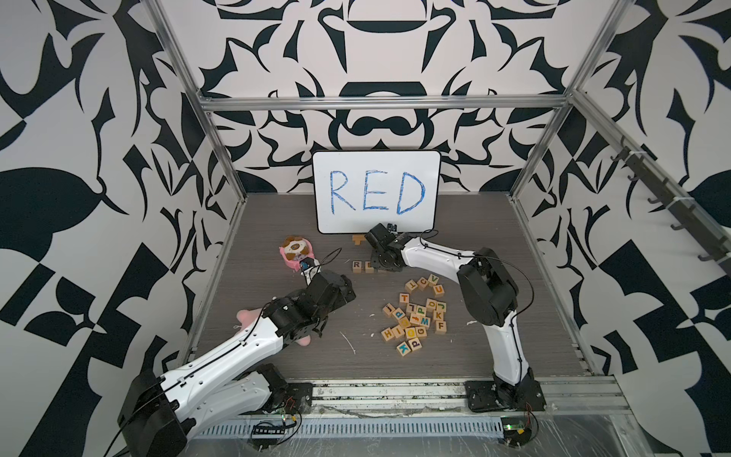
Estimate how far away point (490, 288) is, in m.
0.572
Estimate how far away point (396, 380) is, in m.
0.788
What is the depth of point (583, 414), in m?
0.745
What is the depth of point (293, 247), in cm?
97.5
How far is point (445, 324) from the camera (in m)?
0.857
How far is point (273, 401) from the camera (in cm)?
64.9
